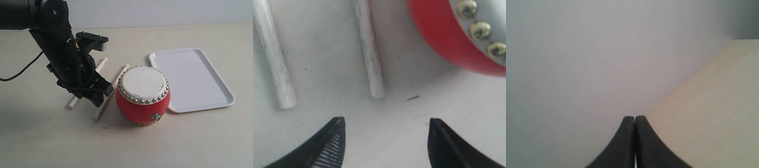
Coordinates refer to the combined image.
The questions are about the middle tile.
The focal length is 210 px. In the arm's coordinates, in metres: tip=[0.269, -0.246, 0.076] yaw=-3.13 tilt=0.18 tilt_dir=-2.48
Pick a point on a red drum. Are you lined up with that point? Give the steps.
Red drum: at (435, 32)
Going straight down, the gripper lands at: (376, 88)
Error right in the image ≈ 0.033 m
Error up in the image ≈ 0.056 m
Image right, in the arm's axes = (cos(yaw), sin(yaw)) = (cos(-3.13), sin(-3.13)) = (-1.000, -0.012)
Image up, in the arm's axes = (-sin(yaw), cos(yaw)) = (0.012, -1.000)
Move = error right × image right + error up × image up = 0.033 × (-1.000, -0.012) + 0.056 × (0.012, -1.000) = (-0.032, -0.056) m
Goal = tip + move = (0.269, -0.246) + (-0.032, -0.056) = (0.237, -0.302) m
Length of the move = √((-0.032)² + (-0.056)²) = 0.064 m
Lined up (within 0.02 m)? 0.064 ≥ 0.02, so no
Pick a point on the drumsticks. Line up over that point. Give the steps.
Drumsticks: at (369, 44)
Going straight down, the gripper lands at: (376, 88)
Error right in the image ≈ -0.006 m
Error up in the image ≈ 0.042 m
Image right, in the arm's axes = (cos(yaw), sin(yaw)) = (cos(-3.13), sin(-3.13)) = (-1.000, -0.012)
Image up, in the arm's axes = (-sin(yaw), cos(yaw)) = (0.012, -1.000)
Move = error right × image right + error up × image up = -0.006 × (-1.000, -0.012) + 0.042 × (0.012, -1.000) = (0.007, -0.042) m
Goal = tip + move = (0.269, -0.246) + (0.007, -0.042) = (0.276, -0.288) m
Length of the move = √(0.007² + (-0.042)²) = 0.043 m
Lined up before moving (within 0.02 m)? 0.043 ≥ 0.02, so no
